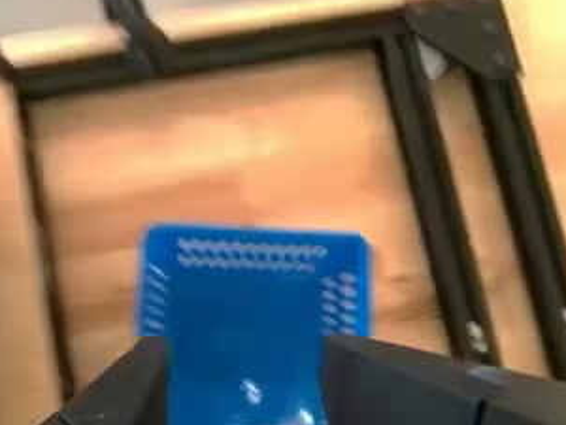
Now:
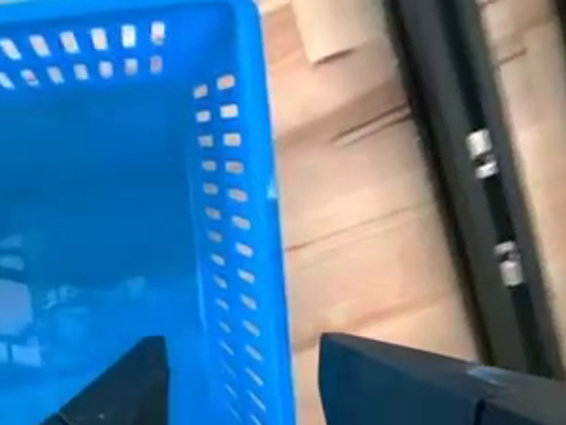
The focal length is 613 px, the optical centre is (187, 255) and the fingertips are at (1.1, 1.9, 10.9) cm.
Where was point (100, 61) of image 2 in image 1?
[290, 260]
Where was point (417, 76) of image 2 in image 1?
[443, 292]
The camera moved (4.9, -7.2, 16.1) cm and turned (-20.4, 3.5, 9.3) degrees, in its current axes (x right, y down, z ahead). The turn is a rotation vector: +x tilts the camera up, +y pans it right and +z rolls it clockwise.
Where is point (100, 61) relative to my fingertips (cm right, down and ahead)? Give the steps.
Same point in image 1: (290, 260)
Lens distortion: small
With the camera's turn undone = (290, 260) rotated by (20.4, -3.5, -9.3) degrees = (238, 19)
Disparity in x = 238 - 100 = 138 px
Pixels from centre = 238 - 187 = 51 px
Depth = (focal length * move right - pixels from centre * move ahead) / disparity = (613 * 4.9 - 51 * 16.1) / 138 = (3003.7 - 821.1) / 138 = 2182.6 / 138 = 15.8 cm
Right of the camera = (x - centre x) * depth / focal length = (100 - 187) * 15.8 / 613 = -2.2 cm
Down from the camera = (y - centre y) * depth / focal length = (61 - 255) * 15.8 / 613 = -5.0 cm
From the fingertips = (right, down, depth) - fingertips = (-2.2, -5.0, 15.8) - (1.1, 1.9, 10.9) = (-3.3, -6.9, 4.9) cm
Would the fingertips close on that exact spot? no
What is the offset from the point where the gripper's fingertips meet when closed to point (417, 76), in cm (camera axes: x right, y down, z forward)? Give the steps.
Same point in image 1: (443, 292)
Lens distortion: too large to triangulate
Depth by eye ~ 19.2 cm
Right of the camera = (x - centre x) * depth / focal length = (417 - 187) * 19.2 / 613 = 7.2 cm
Down from the camera = (y - centre y) * depth / focal length = (76 - 255) * 19.2 / 613 = -5.6 cm
From the fingertips = (right, down, depth) - fingertips = (7.2, -5.6, 19.2) - (1.1, 1.9, 10.9) = (6.1, -7.5, 8.3) cm
Would the fingertips close on that exact spot? no
